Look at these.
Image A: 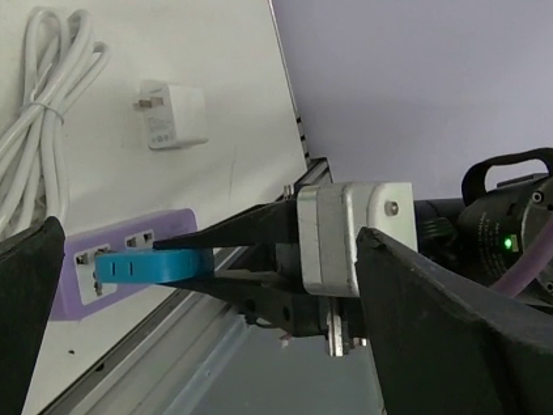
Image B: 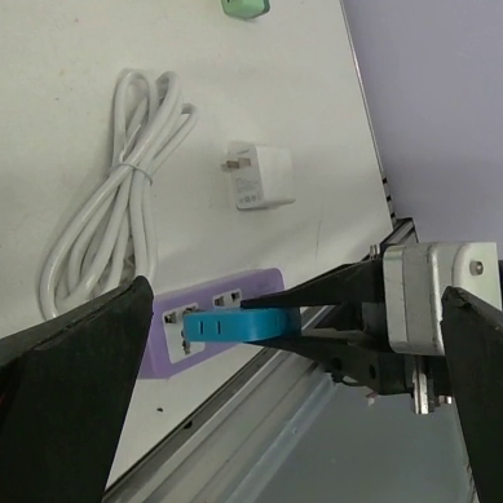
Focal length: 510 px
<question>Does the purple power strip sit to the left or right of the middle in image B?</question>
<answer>left</answer>
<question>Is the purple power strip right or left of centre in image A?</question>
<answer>left</answer>
